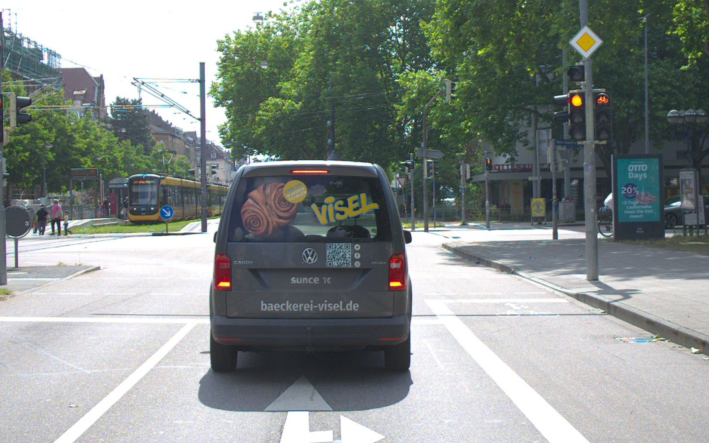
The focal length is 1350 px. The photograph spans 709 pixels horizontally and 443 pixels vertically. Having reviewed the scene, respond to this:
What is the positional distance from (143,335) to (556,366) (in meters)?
4.81

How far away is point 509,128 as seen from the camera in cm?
7685

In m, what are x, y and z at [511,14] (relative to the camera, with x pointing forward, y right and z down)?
(42.09, 4.88, -6.43)

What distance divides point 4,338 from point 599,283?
36.4ft

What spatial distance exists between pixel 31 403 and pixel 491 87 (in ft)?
221

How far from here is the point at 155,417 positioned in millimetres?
9305

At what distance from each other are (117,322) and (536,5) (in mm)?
28610

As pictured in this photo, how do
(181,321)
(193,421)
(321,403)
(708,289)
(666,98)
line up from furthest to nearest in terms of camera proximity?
(666,98), (708,289), (181,321), (321,403), (193,421)

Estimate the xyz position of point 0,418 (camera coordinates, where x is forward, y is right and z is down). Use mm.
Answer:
(9253, -2428, 1346)

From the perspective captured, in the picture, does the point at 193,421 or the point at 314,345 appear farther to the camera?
the point at 314,345

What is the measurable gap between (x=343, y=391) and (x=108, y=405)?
1.89 m

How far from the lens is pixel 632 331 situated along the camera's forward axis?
15565 mm

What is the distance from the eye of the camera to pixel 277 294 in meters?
11.0

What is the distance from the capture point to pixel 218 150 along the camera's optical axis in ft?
208

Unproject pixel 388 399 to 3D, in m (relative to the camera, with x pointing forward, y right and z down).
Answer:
(10.36, 0.26, 1.36)

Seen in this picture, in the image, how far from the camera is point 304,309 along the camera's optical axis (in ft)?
36.1

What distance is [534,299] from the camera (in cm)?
1946

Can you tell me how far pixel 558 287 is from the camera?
22.0 meters

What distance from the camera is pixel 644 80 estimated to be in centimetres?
7409

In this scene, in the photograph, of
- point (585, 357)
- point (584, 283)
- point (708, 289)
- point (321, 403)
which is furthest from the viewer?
point (584, 283)

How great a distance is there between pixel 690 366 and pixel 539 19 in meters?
34.2
